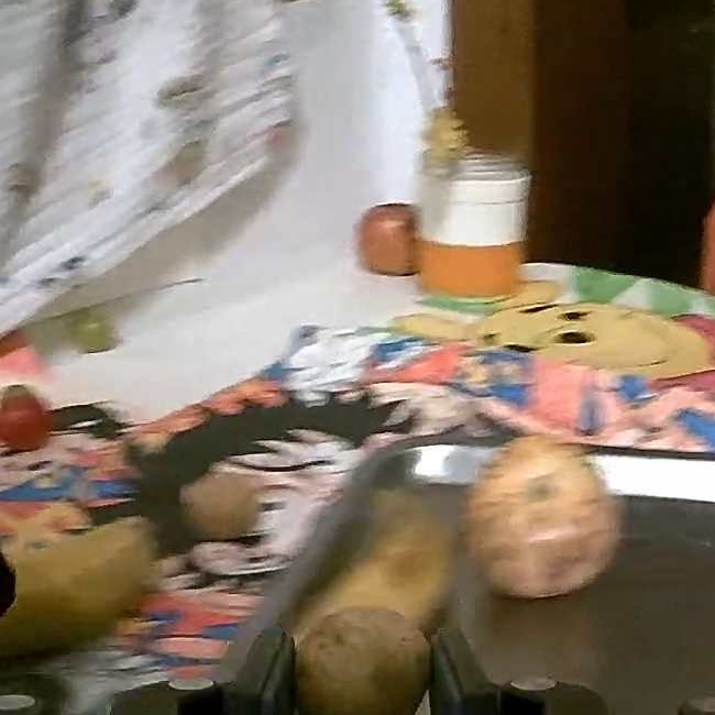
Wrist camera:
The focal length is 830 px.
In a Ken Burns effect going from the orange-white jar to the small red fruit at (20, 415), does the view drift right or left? Left.
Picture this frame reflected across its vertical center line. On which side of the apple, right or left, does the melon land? Left.
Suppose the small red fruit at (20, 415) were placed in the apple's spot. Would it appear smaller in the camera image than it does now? Yes.
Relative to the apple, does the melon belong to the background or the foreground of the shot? The foreground.
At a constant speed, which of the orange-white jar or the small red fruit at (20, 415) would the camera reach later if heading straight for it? The orange-white jar.
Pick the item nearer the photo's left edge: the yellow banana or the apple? The yellow banana.
